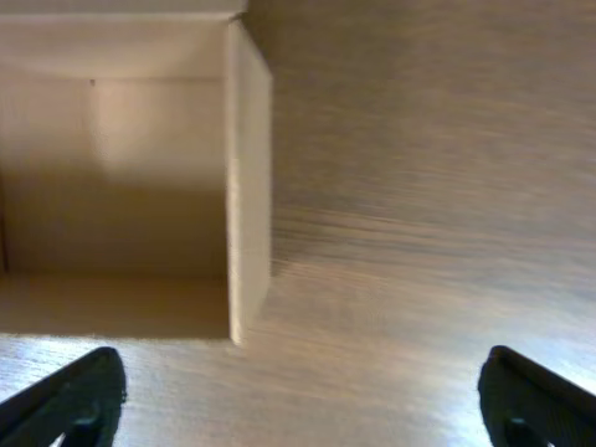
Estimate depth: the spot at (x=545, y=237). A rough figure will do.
approx. 25 cm
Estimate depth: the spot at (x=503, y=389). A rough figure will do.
approx. 8 cm
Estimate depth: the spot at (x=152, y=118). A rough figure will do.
approx. 26 cm
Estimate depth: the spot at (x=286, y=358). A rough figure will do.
approx. 28 cm
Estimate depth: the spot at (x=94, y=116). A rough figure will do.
approx. 27 cm
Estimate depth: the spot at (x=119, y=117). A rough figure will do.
approx. 27 cm
